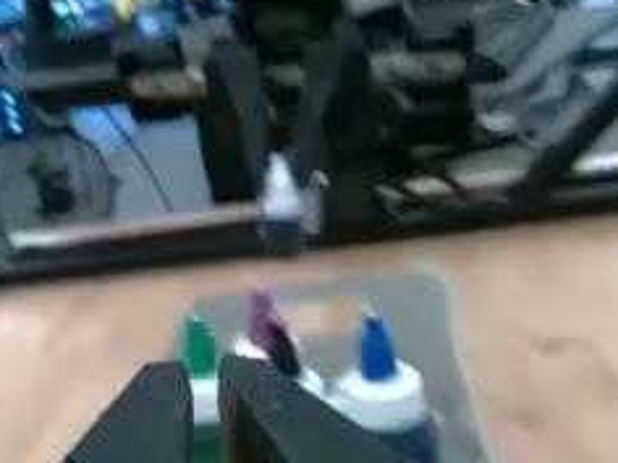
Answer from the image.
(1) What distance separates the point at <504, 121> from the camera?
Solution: 39.8 inches
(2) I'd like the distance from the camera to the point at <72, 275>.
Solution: 31.1 inches
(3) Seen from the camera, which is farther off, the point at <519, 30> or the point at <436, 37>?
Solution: the point at <519, 30>
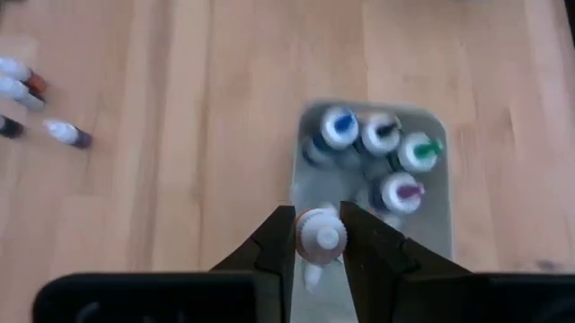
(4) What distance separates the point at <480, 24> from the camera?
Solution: 15.5 inches
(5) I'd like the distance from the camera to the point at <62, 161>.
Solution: 11.7 inches
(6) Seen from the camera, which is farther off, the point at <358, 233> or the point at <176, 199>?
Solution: the point at <176, 199>
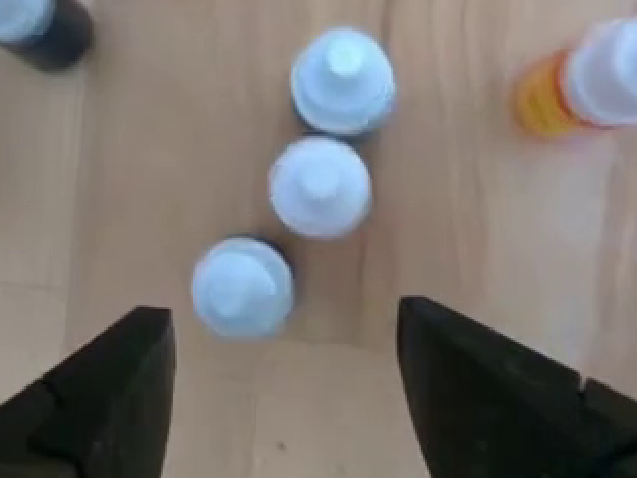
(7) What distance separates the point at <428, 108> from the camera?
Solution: 5.8 inches
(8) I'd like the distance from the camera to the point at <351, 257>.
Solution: 5.9 inches
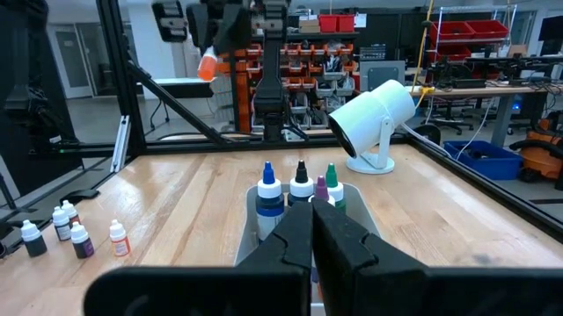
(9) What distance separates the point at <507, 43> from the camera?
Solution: 134.1 inches
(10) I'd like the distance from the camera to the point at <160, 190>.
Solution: 21.8 inches
